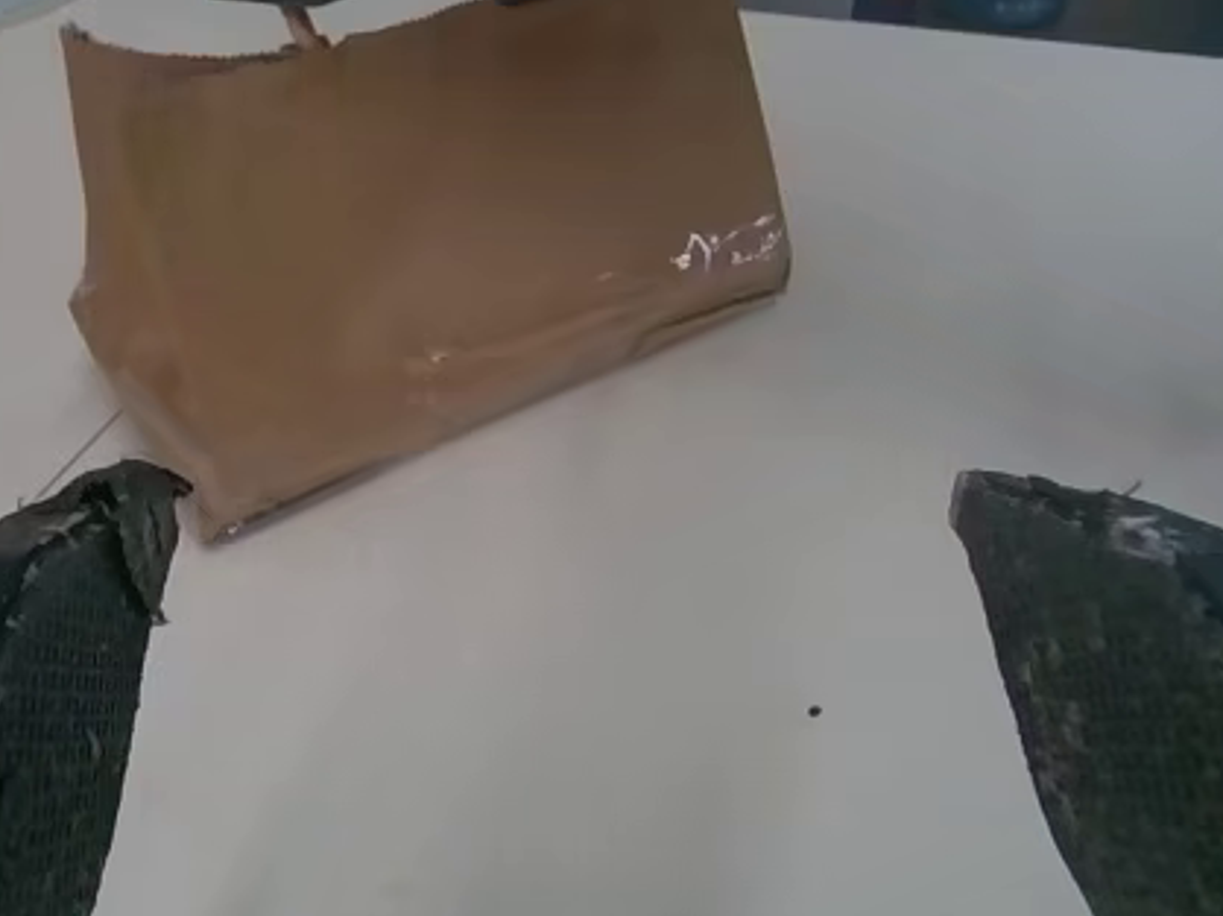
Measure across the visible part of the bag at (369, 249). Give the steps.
Real span ≈ 21.1 cm
Edges: (78, 291), (776, 192)
Span in pixels = √((776 - 78)² + (291 - 192)²) = 705 px
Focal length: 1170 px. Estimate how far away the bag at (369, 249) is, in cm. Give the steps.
Depth = focal length × real span / span in pixels = 1170 × 21.1 / 705 = 35.0 cm
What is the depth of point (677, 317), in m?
0.37
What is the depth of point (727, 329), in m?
0.39
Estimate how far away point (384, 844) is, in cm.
25.7
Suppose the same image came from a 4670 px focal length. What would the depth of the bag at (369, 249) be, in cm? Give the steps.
Depth = focal length × real span / span in pixels = 4670 × 21.1 / 705 = 139.8 cm
